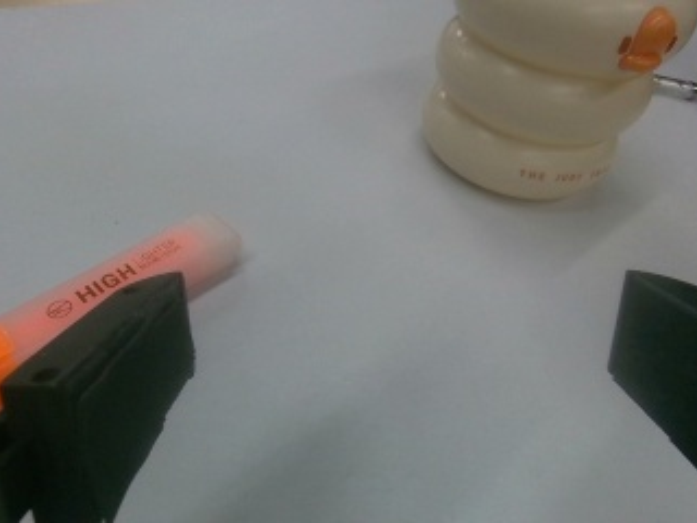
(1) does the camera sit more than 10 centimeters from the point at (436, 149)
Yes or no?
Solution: Yes
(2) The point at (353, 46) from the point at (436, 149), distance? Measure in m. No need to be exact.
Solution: Best guess: 0.14 meters.
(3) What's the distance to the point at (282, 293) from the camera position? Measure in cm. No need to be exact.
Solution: Roughly 18 centimeters.
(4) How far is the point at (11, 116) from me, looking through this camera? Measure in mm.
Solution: That's 235 millimeters.
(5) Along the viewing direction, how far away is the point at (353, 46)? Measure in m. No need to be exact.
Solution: The depth is 0.34 meters.
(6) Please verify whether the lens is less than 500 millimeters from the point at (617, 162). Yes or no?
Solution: Yes
